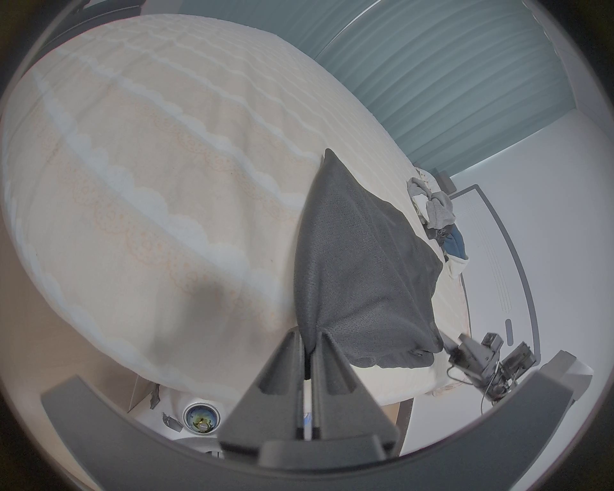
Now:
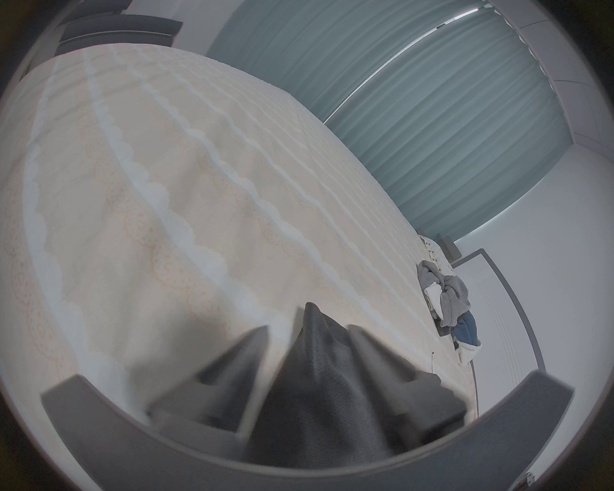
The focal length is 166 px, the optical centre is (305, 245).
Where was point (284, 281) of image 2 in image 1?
[310, 146]
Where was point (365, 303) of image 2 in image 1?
[359, 175]
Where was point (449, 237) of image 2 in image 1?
[445, 172]
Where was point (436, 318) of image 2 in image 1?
[424, 223]
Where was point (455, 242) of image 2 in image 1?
[451, 177]
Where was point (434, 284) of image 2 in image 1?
[421, 195]
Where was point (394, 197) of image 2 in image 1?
[390, 130]
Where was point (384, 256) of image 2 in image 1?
[374, 160]
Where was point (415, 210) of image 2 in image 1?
[411, 143]
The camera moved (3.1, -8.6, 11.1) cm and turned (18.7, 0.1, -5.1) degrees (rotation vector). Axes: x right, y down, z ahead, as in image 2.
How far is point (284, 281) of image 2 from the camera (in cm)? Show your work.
In image 1: (310, 146)
Lens distortion: too large to triangulate
Depth by eye ~ 12.0 cm
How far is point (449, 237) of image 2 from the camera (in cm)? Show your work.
In image 1: (445, 172)
Lens distortion: too large to triangulate
Depth by eye ~ 136.4 cm
